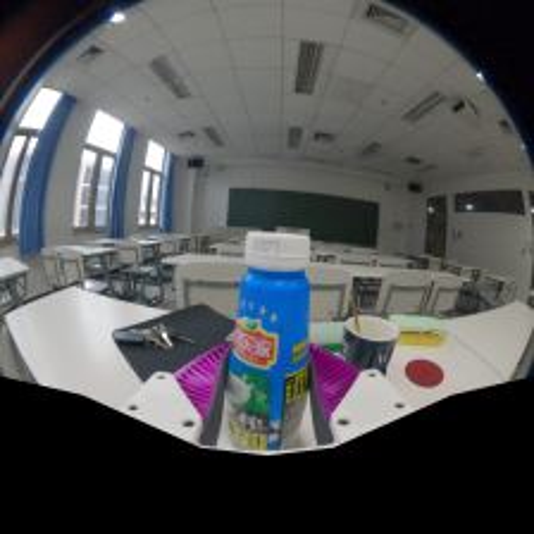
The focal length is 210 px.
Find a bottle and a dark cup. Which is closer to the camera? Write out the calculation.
Bottle: at (268, 382), depth ≈ 11.0 cm
Dark cup: at (373, 346), depth ≈ 20.6 cm
Compare the depths: 11.0 < 20.6
Answer: bottle
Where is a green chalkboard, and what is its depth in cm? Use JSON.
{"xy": [337, 220], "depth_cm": 486.5}
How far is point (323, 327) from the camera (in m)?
0.399
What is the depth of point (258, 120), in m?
2.936
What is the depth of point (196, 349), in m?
0.323
